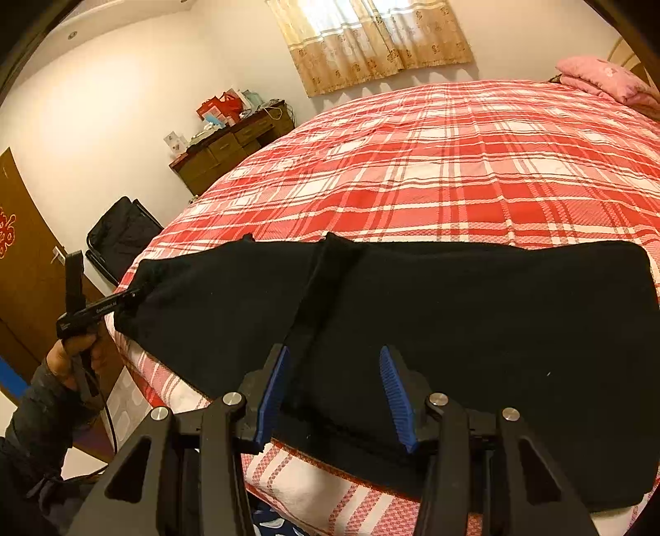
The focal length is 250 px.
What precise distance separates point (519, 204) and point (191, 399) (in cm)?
32.8

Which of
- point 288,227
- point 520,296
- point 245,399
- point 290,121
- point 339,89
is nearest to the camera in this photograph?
point 245,399

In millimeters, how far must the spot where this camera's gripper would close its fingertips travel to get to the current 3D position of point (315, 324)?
31

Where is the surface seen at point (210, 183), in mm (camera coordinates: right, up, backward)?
(-975, 803, -1747)

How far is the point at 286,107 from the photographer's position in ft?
6.737

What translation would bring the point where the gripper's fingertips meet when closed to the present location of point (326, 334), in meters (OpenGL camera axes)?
(-0.004, 0.007, -0.019)

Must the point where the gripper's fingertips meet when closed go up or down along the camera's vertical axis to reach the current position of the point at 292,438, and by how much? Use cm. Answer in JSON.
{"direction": "down", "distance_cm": 4.9}

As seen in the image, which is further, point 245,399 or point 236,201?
point 236,201

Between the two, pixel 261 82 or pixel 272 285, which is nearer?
pixel 272 285

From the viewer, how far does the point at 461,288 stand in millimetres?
129

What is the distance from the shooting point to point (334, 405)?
0.119 metres

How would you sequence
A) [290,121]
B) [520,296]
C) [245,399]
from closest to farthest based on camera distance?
[245,399] → [520,296] → [290,121]

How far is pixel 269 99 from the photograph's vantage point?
2.064 meters

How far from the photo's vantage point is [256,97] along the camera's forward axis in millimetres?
2026

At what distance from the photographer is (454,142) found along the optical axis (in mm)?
287

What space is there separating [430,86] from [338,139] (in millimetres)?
801

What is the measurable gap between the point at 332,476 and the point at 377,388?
0.183 feet

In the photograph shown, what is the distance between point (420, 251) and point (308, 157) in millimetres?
409

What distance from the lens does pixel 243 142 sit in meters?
1.763

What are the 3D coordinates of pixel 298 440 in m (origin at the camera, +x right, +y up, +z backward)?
(-0.019, -0.085, -0.118)

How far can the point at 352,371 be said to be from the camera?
0.128 metres

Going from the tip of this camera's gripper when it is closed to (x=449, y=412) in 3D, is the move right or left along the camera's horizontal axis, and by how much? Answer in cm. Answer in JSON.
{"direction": "right", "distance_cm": 3.6}

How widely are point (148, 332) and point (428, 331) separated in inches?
12.04

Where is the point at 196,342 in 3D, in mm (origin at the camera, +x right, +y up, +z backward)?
(-123, -53, -202)

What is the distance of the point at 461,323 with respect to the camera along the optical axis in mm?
117

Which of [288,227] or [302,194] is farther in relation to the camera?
[302,194]

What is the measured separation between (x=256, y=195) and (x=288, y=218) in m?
0.167
